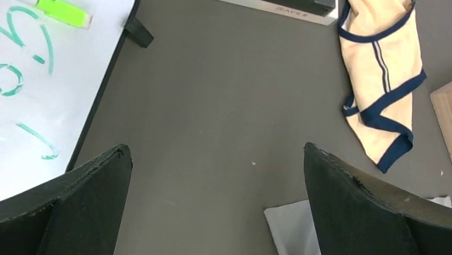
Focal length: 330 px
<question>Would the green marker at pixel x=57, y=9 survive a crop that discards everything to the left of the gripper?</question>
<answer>no</answer>
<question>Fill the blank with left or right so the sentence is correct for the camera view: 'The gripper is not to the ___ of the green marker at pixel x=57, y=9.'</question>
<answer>left</answer>
